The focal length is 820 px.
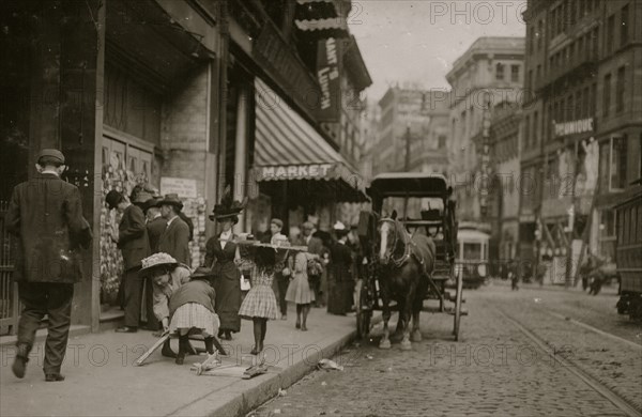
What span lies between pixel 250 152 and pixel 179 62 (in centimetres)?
477

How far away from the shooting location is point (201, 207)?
14.9 meters

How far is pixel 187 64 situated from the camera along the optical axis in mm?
15266

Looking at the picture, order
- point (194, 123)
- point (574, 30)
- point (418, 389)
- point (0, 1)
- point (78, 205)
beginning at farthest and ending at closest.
point (574, 30), point (194, 123), point (0, 1), point (418, 389), point (78, 205)

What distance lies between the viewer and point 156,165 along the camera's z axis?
15.2 m

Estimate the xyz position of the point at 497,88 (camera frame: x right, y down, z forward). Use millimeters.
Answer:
(16763, -11464, 78250)

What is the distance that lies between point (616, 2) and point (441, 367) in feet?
137

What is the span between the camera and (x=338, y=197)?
82.0 ft

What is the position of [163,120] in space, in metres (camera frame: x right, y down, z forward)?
(-2.96, -1.66, 15.42)

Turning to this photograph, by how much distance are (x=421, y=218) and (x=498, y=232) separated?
61840mm

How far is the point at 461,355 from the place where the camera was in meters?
11.3

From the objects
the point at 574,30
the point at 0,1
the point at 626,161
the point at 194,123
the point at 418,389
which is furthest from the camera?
the point at 574,30

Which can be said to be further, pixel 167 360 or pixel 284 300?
pixel 284 300

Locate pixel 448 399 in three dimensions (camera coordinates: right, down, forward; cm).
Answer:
(121, 181, 778)

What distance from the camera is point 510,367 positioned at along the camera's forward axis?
1016cm

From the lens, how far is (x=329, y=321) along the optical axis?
15.0 m

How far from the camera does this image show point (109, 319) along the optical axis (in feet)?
35.6

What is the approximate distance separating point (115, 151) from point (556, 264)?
4293cm

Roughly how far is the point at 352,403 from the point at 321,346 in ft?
9.98

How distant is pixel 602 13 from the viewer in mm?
49125

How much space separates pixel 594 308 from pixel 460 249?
20.0 meters

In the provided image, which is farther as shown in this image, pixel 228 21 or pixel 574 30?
pixel 574 30
